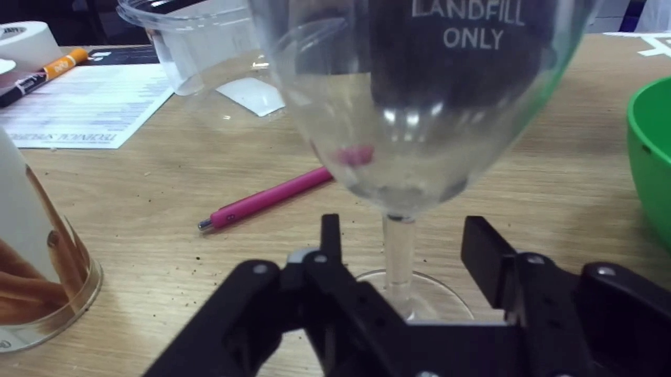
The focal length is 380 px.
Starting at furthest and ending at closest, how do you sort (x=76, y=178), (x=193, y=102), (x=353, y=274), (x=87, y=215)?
(x=193, y=102) → (x=76, y=178) → (x=87, y=215) → (x=353, y=274)

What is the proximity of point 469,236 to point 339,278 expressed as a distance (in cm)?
7.9

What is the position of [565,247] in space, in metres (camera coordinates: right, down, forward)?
(0.139, 0.034, 0.232)

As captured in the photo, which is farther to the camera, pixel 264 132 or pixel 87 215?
pixel 264 132

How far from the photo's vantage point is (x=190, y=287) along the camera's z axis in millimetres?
234

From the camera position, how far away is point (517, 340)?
9.0 centimetres

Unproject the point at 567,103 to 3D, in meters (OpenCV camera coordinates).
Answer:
(0.218, -0.082, 0.362)

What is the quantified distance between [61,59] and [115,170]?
0.330 m

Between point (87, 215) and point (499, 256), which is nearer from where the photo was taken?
point (499, 256)

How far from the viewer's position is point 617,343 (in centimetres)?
11.5

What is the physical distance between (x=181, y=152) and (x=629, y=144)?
0.332 meters

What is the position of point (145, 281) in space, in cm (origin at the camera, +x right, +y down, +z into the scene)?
(-11.8, 5.7, 24.0)

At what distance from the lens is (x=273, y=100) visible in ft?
1.376

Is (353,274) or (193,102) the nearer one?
(353,274)

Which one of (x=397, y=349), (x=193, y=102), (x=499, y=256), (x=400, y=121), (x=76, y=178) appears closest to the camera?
(x=397, y=349)

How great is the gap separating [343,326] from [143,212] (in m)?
0.247

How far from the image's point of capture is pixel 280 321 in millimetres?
116

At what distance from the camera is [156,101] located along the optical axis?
0.440m

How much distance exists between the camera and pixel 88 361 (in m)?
0.202

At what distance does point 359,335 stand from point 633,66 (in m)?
0.473

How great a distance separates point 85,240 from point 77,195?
0.063 metres

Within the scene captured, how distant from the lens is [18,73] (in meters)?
0.486

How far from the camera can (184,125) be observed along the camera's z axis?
392mm
